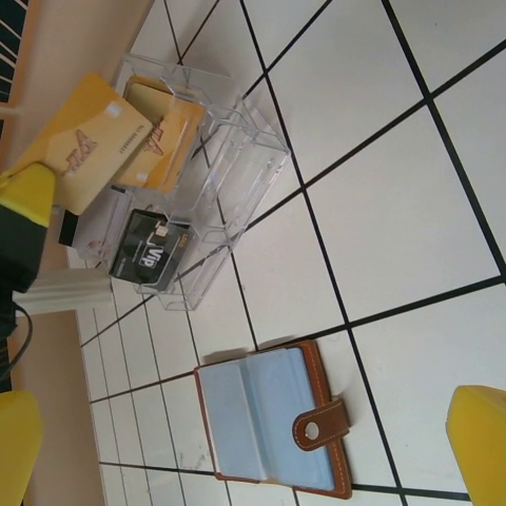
[request] Along the approach direction, how far must the gripper still advance to reach the black VIP card at (x=151, y=252), in mm? Format: JSON
[reply] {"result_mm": 276}
[request] If I'm looking through this camera, how far away is the tan credit card at (x=97, y=129), in mm? Format: JSON
[reply] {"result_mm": 276}
[request] How far should you strafe to line up with the black VIP card at (x=151, y=252), in mm? Format: JSON Use signs: + is right.
[reply] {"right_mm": -79}
